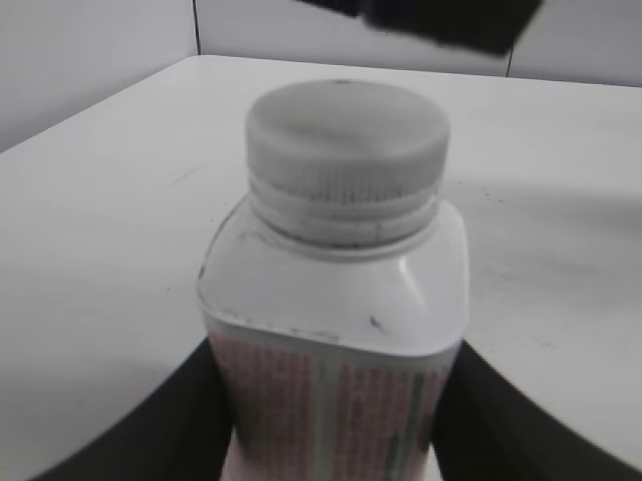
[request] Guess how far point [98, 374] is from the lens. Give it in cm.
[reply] 19.9 centimeters
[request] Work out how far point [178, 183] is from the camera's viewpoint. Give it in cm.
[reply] 34.2 centimeters
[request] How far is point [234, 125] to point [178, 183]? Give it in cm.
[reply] 11.4 centimeters
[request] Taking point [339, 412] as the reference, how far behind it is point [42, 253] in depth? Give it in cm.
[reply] 17.6 centimeters
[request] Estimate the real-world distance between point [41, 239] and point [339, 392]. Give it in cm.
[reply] 25.1 centimeters
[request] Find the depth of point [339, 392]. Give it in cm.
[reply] 9.2 centimeters
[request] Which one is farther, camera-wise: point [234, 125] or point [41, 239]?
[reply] Point [234, 125]
